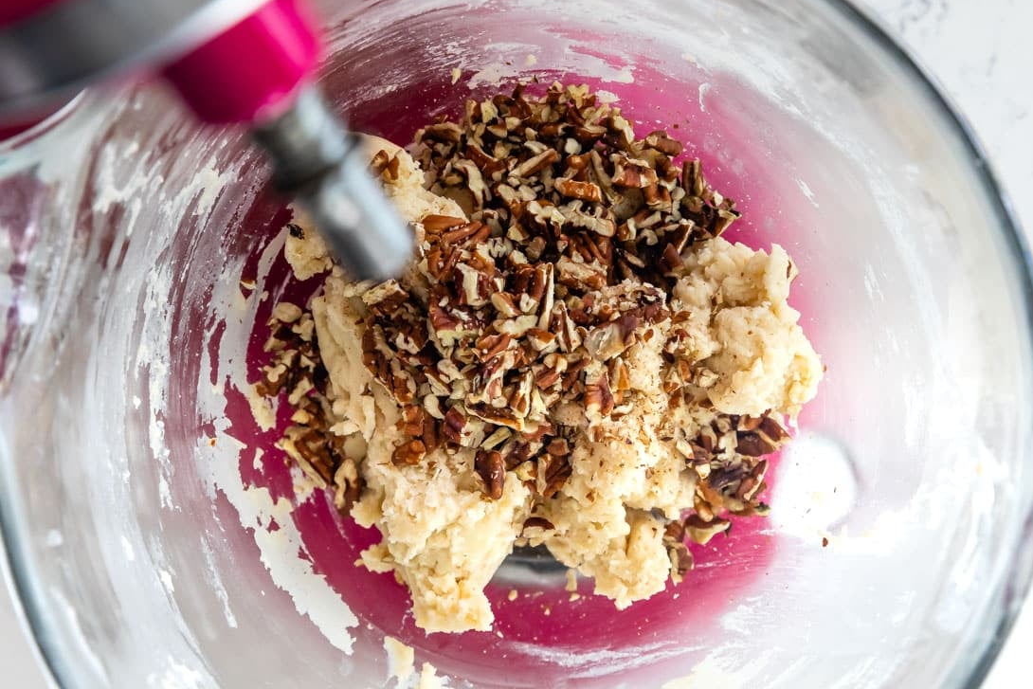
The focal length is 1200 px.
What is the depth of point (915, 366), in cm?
31.2
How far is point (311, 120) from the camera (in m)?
0.22
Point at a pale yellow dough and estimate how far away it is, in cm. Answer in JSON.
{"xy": [603, 464], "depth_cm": 29.9}
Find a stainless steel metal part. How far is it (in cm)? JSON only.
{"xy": [335, 188], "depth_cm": 22.6}
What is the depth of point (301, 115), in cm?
21.5
